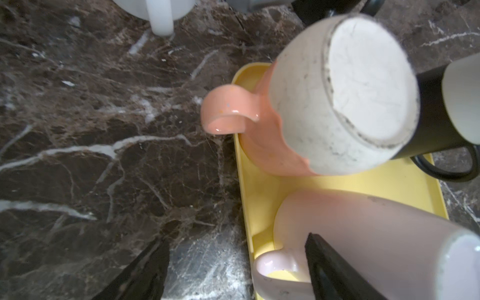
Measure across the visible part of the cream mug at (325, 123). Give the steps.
Real size ≈ 7.4 cm
Edge pixels: (280, 53), (357, 172)
Apparent size = √((357 − 280)² + (172 − 53)²) = 142 px
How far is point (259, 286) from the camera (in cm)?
10.6
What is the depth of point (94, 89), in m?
0.133
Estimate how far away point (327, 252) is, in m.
0.076
